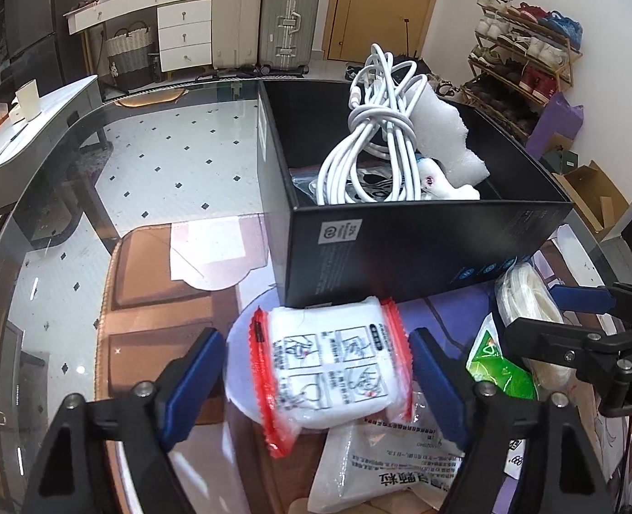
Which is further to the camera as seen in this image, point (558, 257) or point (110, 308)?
point (558, 257)

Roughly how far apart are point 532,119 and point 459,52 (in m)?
0.961

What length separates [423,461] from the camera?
8.7 centimetres

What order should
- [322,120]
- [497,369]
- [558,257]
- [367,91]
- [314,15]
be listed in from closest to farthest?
[497,369]
[367,91]
[322,120]
[558,257]
[314,15]

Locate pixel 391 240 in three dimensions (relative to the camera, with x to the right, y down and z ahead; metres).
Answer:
(0.026, -0.006, 0.095)

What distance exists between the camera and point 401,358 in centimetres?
10.0

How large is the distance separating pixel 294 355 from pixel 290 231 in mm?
46

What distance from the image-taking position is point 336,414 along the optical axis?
86 millimetres

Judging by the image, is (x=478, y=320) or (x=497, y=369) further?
(x=478, y=320)

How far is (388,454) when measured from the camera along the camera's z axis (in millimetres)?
90

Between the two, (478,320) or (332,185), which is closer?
(332,185)

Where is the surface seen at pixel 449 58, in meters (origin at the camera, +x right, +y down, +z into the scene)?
(1.083, -1.608, 1.649)

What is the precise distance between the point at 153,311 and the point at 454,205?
0.467ft

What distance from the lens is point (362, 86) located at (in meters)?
0.140

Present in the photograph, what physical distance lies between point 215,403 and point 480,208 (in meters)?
0.134

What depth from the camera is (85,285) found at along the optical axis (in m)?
0.551

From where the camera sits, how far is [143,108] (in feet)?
0.981

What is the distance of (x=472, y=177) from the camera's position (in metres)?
0.175

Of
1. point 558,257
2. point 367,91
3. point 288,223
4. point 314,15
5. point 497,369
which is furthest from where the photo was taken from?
point 314,15

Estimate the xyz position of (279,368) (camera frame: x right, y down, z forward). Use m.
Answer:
(-0.013, 0.040, 0.095)

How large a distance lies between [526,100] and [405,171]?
69.43 inches

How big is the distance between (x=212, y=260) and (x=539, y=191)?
211 mm

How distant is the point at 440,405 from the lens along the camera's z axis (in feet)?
0.245
